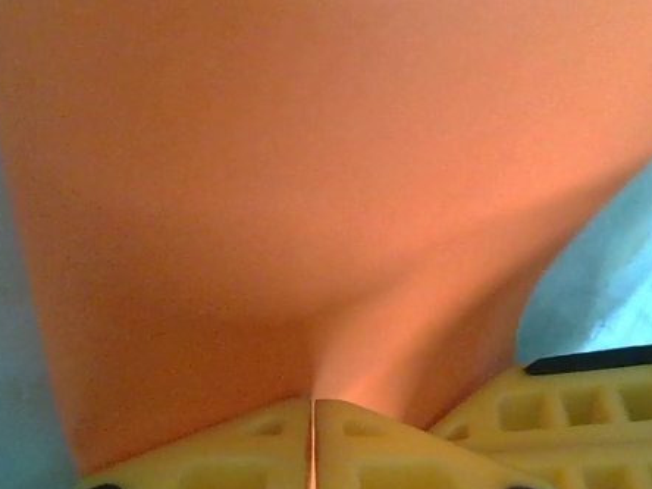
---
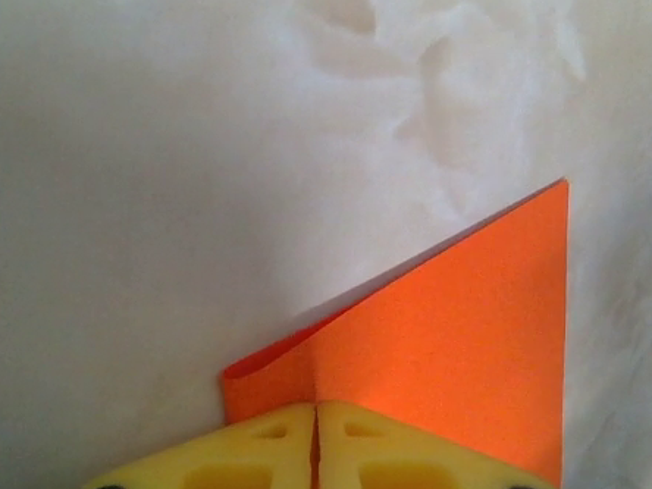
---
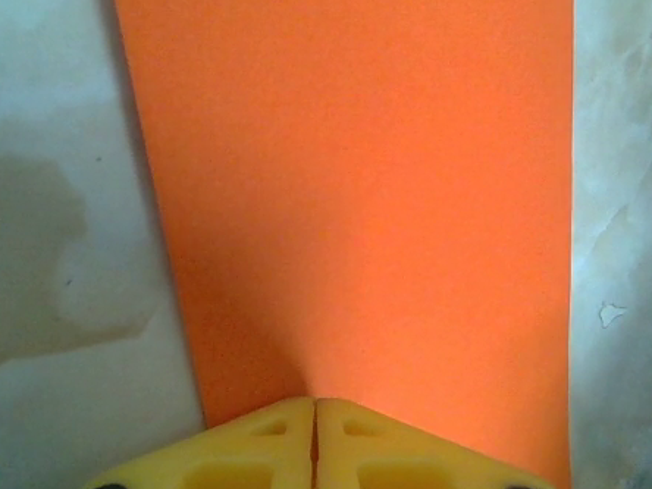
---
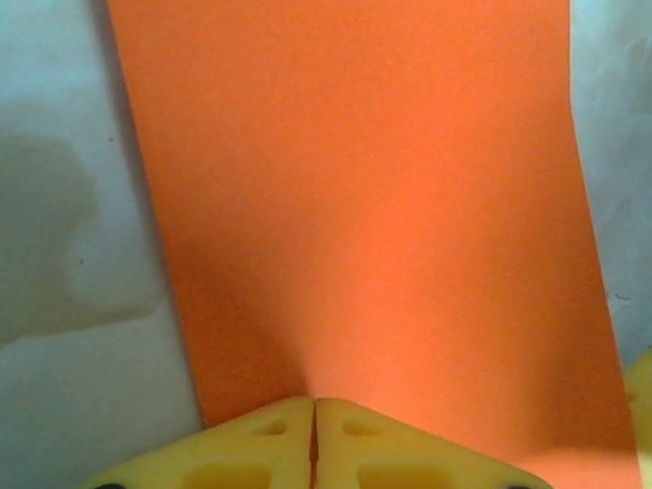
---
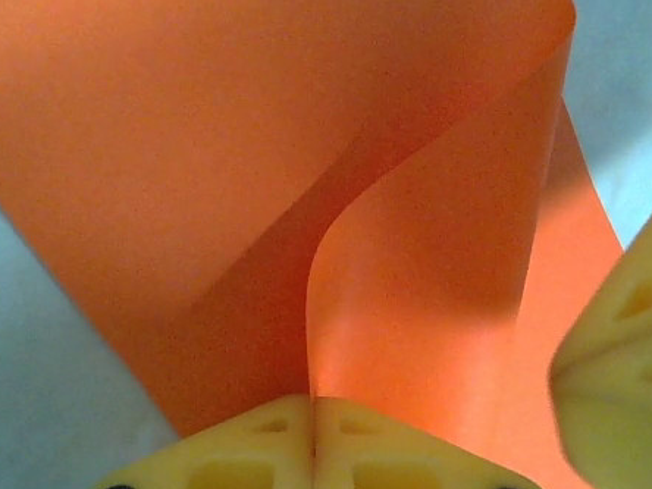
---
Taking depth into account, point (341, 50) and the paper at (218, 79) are 2 centimeters apart.
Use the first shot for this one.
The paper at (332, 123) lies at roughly 8 centimeters from the camera.
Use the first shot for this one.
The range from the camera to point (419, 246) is 11 centimeters.
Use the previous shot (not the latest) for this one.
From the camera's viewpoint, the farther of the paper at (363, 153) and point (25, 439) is the paper at (363, 153).
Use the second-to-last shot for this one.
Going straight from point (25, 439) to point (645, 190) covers 16 centimeters.
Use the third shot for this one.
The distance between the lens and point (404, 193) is 10 centimeters.
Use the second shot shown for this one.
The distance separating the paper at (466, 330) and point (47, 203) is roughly 9 centimeters.
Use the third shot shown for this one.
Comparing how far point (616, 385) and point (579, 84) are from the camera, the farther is point (616, 385).
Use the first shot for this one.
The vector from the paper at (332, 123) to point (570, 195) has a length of 9 centimeters.
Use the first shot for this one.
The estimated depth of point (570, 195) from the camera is 14 centimeters.
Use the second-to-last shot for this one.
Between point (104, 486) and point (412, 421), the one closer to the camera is point (104, 486).
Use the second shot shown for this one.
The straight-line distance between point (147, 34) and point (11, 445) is 5 centimeters.
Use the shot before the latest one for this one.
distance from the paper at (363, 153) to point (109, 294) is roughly 4 centimeters
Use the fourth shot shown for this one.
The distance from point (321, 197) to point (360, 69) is 2 centimeters.
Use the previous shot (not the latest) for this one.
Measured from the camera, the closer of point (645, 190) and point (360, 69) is point (360, 69).
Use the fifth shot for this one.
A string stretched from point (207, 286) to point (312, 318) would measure 2 centimeters.
